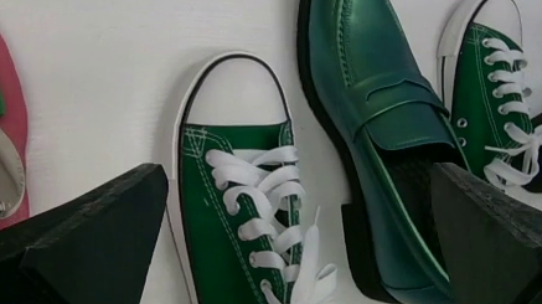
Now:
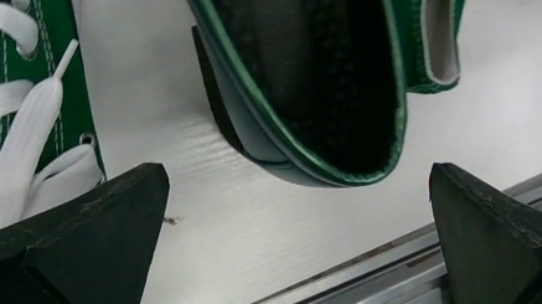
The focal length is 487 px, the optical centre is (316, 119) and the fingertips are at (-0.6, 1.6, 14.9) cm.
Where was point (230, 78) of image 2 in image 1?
[395, 225]
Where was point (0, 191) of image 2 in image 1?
[302, 284]
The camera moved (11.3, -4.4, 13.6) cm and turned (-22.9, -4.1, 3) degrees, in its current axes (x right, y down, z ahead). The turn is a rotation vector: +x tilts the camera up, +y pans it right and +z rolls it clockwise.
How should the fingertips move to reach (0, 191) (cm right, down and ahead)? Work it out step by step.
In image 1: (302, 284)
Lens distortion: small
Corrected for the turn = (302, 284) rotated by (22.9, 4.1, -3) degrees = (340, 83)
Shift in x = 340 - 0 = 340 px
Pixels from centre = 340 - 316 = 24 px
Depth = (focal length * move right - pixels from centre * move ahead) / shift = (487 * 11.3 - 24 * 13.6) / 340 = (5503.1 - 326.4) / 340 = 5176.7 / 340 = 15.2 cm
Right of the camera = (x - centre x) * depth / focal length = (0 - 316) * 15.2 / 487 = -9.9 cm
Down from the camera = (y - centre y) * depth / focal length = (191 - 119) * 15.2 / 487 = 2.2 cm
Offset = (right, down, depth) - fingertips = (-9.9, 2.2, 15.2) - (-0.6, 1.6, 14.9) = (-9.3, 0.6, 0.3) cm
Between the fingers? no
